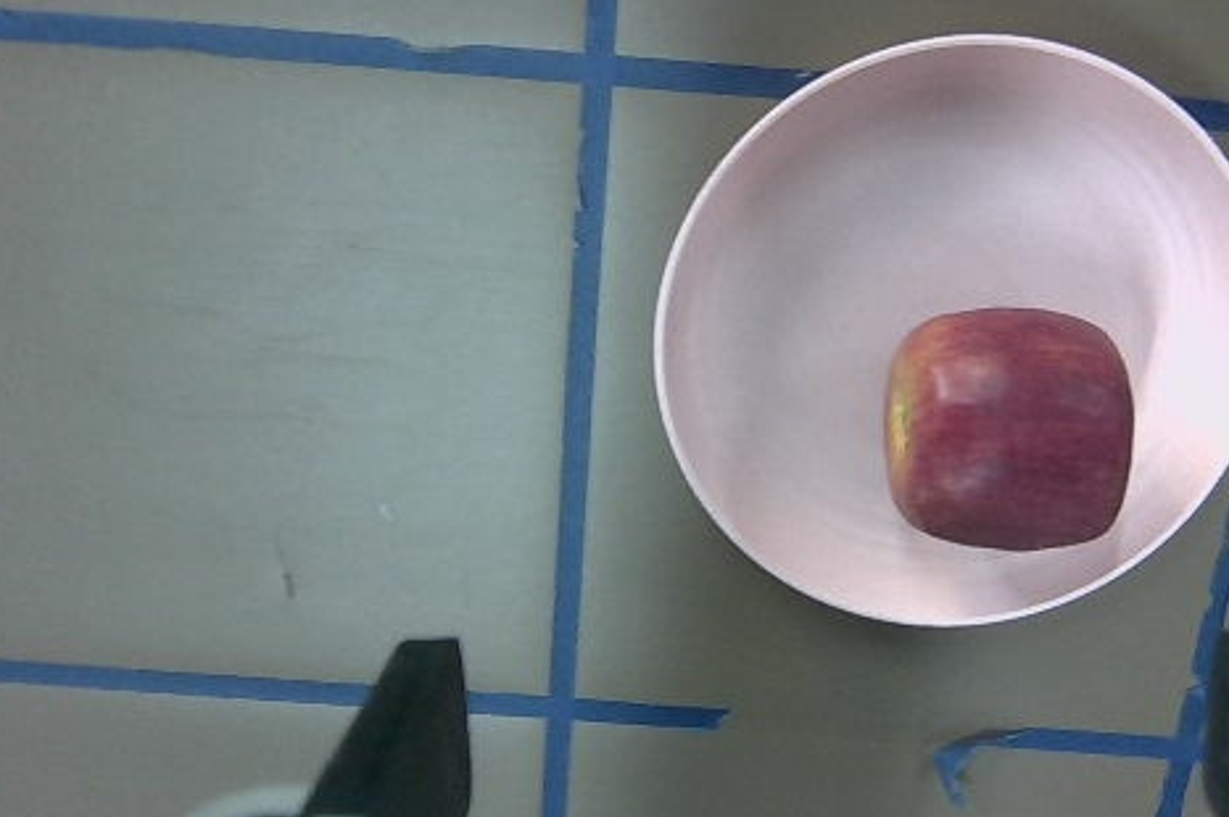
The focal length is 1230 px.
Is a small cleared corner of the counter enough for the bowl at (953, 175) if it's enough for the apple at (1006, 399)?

No

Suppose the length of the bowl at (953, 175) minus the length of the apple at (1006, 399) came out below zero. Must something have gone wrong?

Yes

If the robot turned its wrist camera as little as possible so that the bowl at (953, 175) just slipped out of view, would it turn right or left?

Left

